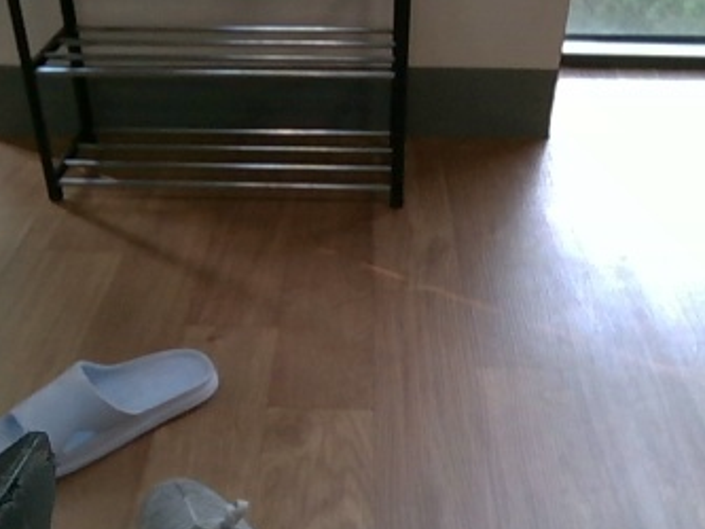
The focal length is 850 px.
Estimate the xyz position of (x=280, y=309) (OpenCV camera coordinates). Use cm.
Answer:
(-8.4, 5.3, 98.4)

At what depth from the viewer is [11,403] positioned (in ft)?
2.776

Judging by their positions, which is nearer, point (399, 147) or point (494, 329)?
point (494, 329)

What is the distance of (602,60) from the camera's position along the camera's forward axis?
1.696 m

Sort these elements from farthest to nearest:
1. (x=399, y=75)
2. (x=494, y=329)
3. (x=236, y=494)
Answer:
(x=399, y=75) > (x=494, y=329) > (x=236, y=494)

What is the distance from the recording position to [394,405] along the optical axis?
85.2 cm

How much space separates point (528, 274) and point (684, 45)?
93.7 centimetres

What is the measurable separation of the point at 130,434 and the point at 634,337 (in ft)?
1.824

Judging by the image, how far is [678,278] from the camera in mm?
1053

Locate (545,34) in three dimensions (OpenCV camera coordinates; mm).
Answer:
(300, -357, 1321)

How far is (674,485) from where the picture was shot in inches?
30.29

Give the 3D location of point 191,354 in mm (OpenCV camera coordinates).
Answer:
(-166, 93, 866)

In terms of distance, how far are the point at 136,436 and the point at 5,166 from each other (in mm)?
661

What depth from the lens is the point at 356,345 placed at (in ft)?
3.049

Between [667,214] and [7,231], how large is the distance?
2.982 feet

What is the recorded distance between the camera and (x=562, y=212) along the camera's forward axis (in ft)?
3.920

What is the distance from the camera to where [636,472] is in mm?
781

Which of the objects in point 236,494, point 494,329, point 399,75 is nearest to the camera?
point 236,494

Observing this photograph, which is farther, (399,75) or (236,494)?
(399,75)

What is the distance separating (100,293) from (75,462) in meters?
0.291

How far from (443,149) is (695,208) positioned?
39.3 centimetres

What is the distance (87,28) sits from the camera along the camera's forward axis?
130.4cm

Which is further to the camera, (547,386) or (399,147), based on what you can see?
(399,147)
